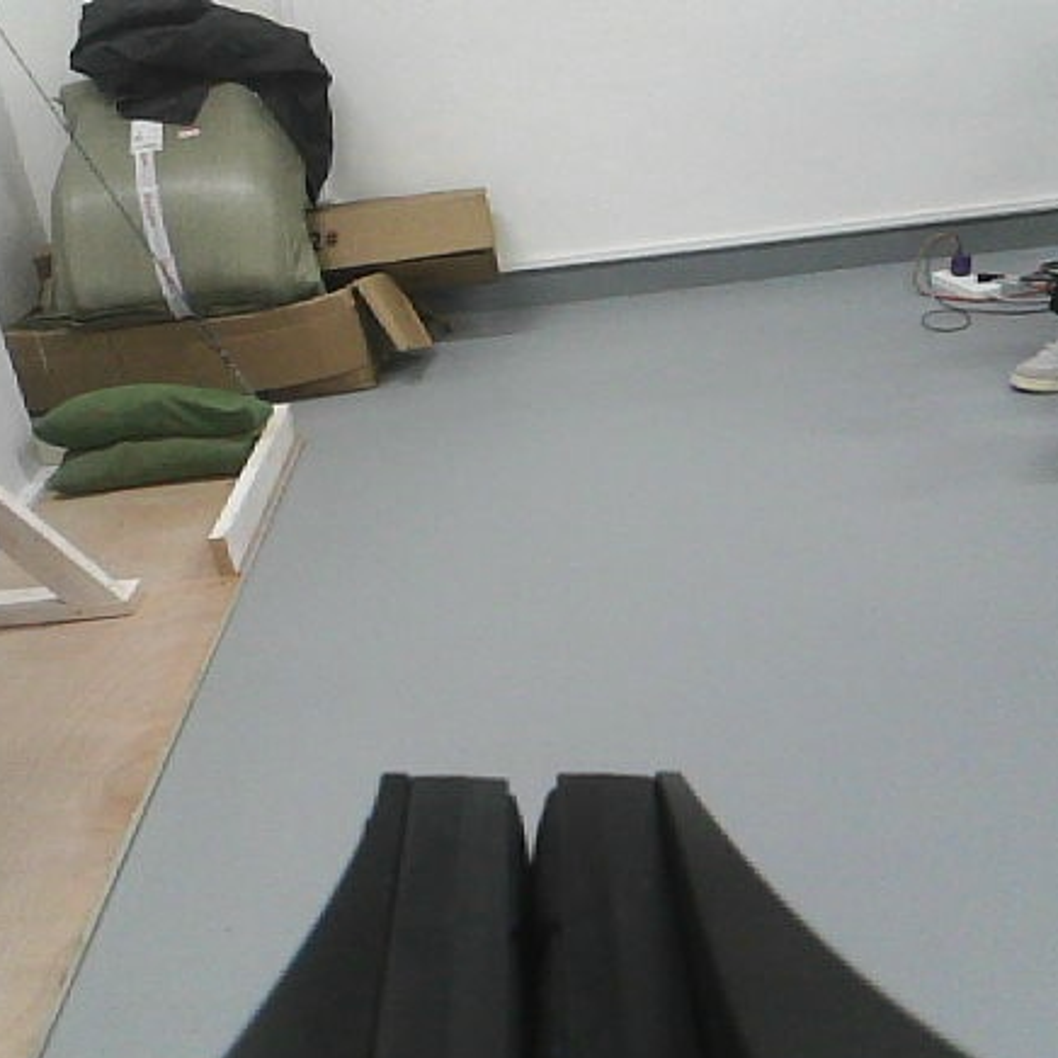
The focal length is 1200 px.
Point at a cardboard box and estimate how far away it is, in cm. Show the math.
Position in the image: (430, 241)
Endpoints: (398, 198), (408, 290)
Apparent span = √((408 - 398)² + (290 - 198)²) = 93 px
Physical span ≈ 23.0 cm
Distance from the camera = focal length · physical span / apparent span = 1200 · 23.0 / 93 = 296.8 cm
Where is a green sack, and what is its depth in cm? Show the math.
Position in the image: (103, 418)
Endpoints: (32, 424), (262, 402)
Apparent span = √((262 - 32)² + (424 - 402)²) = 231 px
Physical span ≈ 47.6 cm
Distance from the camera = focal length · physical span / apparent span = 1200 · 47.6 / 231 = 247.3 cm
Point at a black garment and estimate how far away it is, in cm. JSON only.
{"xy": [151, 54], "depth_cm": 285.1}
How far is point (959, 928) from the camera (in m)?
1.26
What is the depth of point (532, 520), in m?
2.24
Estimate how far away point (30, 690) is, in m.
1.88
